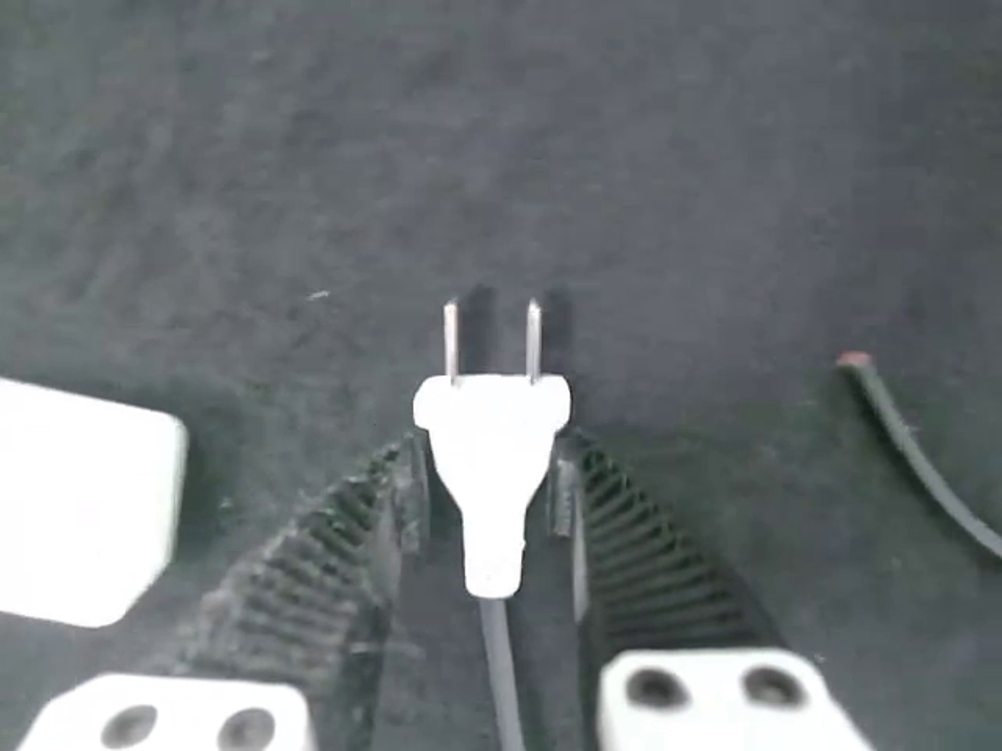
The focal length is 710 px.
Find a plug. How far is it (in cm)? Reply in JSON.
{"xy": [489, 424], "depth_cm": 11.7}
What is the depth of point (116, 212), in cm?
11.1
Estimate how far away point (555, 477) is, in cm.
11.7
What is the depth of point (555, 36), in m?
0.11
